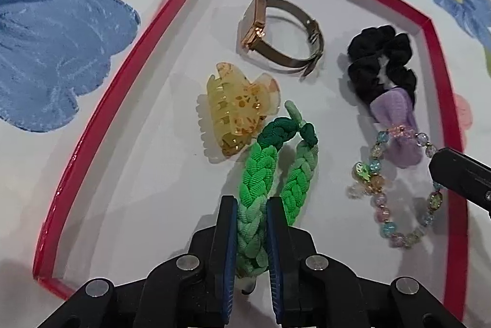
From the camera's view, which side of the gold watch should I push, right or left, to slide it away from the black scrunchie?
Options: right | left
Answer: right
Using only one horizontal arrow key, which one, right or left, walks a crosshair from the gold watch onto the black scrunchie?
Options: right | left
Answer: right
Suppose you tipped the photo onto its side so its top edge faced right. Which of the gold watch or the amber hair clip would sit nearer the right edge?
Options: the amber hair clip | the gold watch
Answer: the gold watch
Discarding the one that sits higher in the picture, which of the black scrunchie or the amber hair clip is kept?
Options: the black scrunchie | the amber hair clip
Answer: the amber hair clip
Which side of the frame, right or left, is free of the red-rimmed tray at x=129, y=83?
Options: right | left
Answer: right
